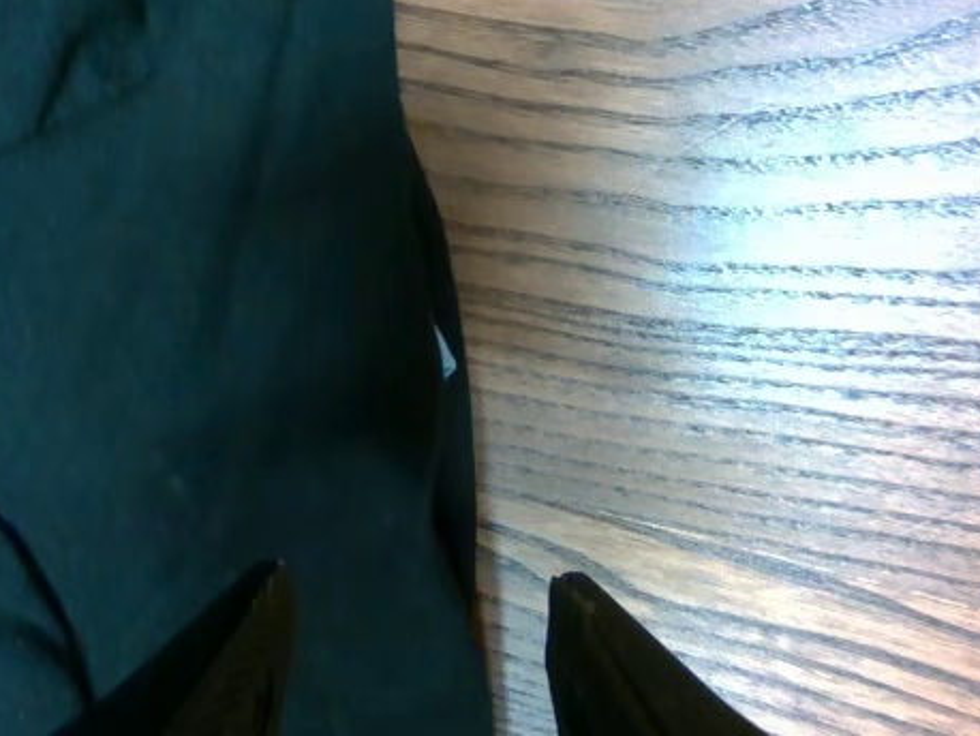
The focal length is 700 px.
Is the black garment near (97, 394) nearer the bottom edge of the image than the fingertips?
No.

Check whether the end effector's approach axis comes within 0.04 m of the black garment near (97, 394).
No.

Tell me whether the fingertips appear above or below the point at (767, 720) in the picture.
Above.

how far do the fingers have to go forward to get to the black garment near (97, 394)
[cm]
3.2 cm.

